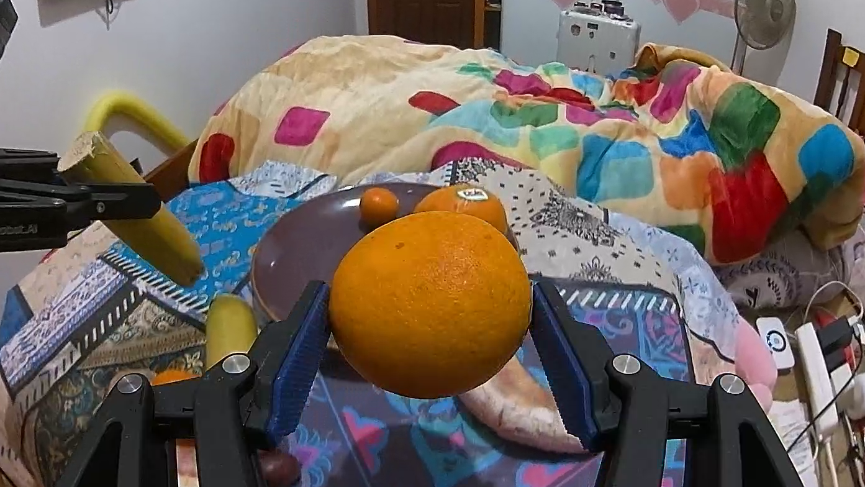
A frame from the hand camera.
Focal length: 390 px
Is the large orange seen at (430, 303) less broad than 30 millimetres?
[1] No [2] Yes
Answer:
1
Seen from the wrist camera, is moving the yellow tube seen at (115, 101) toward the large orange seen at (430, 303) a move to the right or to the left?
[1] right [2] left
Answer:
1
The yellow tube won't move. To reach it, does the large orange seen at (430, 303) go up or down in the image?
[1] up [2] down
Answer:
1
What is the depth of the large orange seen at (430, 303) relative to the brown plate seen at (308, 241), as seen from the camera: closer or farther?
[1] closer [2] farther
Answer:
1
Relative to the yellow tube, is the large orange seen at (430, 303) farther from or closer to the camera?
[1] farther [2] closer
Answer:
2
